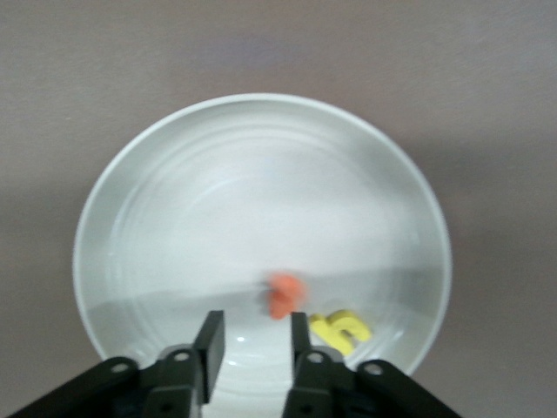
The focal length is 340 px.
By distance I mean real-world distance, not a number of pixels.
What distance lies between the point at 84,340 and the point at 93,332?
43mm

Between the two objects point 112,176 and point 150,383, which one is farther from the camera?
point 112,176

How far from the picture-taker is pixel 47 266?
20.2 cm

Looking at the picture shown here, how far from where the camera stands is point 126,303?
194 millimetres

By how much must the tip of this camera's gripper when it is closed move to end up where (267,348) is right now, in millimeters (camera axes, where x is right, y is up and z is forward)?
(3, -26, 45)

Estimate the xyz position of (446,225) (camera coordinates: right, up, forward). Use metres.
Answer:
(0.097, -0.009, 0.196)

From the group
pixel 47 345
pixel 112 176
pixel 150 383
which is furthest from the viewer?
pixel 47 345

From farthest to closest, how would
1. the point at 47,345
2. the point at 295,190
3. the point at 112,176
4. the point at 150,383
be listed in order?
the point at 47,345
the point at 295,190
the point at 112,176
the point at 150,383

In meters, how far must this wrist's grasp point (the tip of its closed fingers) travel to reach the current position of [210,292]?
0.048

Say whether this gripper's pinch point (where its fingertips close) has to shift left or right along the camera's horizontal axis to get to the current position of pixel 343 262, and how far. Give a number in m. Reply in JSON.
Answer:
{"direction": "right", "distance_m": 0.047}

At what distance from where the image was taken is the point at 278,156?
179 mm

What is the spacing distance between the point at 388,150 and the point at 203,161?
9.5 cm

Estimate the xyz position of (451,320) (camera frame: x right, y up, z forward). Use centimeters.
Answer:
(10.7, -6.9, 21.0)

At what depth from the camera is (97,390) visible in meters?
0.099

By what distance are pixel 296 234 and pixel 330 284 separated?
37 millimetres

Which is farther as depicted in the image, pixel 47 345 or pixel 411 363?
pixel 47 345

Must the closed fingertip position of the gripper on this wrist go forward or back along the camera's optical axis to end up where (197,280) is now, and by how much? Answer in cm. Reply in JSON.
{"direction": "forward", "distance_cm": 3.4}

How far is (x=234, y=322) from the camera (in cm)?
20.4

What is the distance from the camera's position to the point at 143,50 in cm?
17.4

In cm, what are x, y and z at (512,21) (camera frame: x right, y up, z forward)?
(11.8, 9.6, 17.0)

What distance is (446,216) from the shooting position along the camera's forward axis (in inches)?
7.66

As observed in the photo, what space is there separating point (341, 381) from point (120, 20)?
0.636 feet

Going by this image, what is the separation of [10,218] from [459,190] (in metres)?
0.261

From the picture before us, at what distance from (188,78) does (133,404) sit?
149 millimetres

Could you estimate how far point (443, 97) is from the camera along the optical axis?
0.588 feet

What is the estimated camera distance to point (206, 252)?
0.194m
